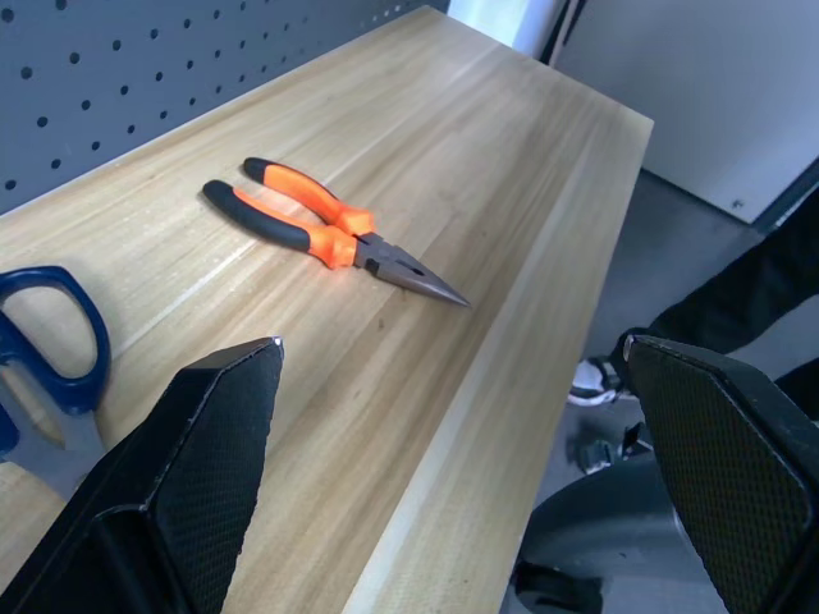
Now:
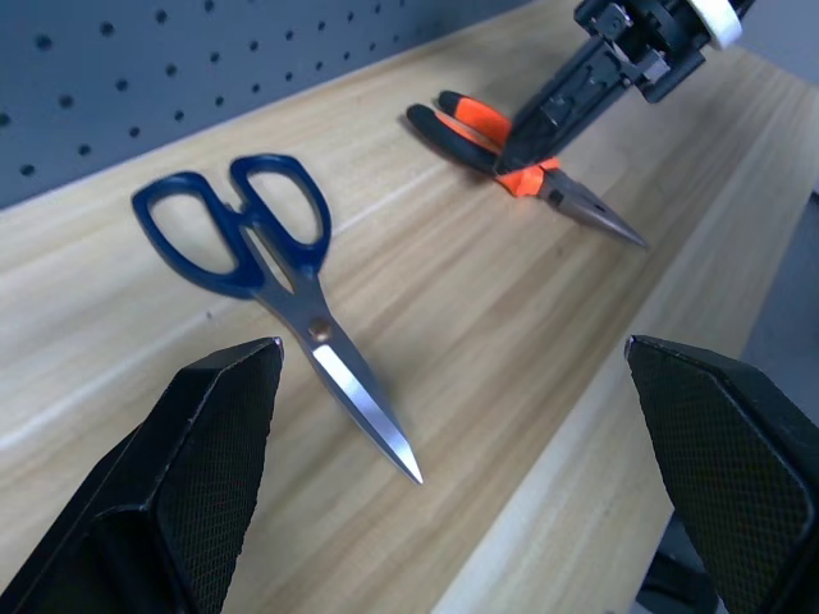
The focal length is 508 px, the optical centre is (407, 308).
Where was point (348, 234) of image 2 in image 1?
[136, 350]
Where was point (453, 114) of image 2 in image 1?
[262, 182]
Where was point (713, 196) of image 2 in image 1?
[536, 233]
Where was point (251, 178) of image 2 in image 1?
[7, 300]
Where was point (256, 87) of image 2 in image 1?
[11, 184]
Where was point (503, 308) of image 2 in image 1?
[319, 406]
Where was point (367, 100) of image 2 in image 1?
[162, 177]
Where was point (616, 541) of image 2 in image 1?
out of view
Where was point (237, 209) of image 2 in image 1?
out of view
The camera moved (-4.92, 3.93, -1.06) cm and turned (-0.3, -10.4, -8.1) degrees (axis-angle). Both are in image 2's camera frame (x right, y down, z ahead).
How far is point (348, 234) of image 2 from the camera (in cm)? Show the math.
Same point in image 1: (136, 350)
Lens distortion: small
With the camera's turn undone = (136, 350) rotated by (0.3, 10.4, 8.1) degrees = (242, 315)
Shift in x = 242 − 348 = -106 px
Pixels from centre = 242 − 407 = -165 px
Depth = (focal length × move right − pixels from centre × move ahead) ÷ shift = (508 × (-4.92) − (-165) × (-1.06)) ÷ (-106) = (-2499.36 − 174.9) ÷ (-106) = -2674.26 ÷ (-106) = 25.2 cm
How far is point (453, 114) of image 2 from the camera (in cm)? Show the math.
Same point in image 1: (262, 182)
Lens distortion: small
With the camera's turn undone = (262, 182) rotated by (0.3, 10.4, 8.1) degrees = (376, 171)
Shift in x = 376 − 453 = -77 px
Pixels from centre = 376 − 407 = -31 px
Depth = (focal length × move right − pixels from centre × move ahead) ÷ shift = (508 × (-4.92) − (-31) × (-1.06)) ÷ (-77) = (-2499.36 − 32.86) ÷ (-77) = -2532.22 ÷ (-77) = 32.9 cm
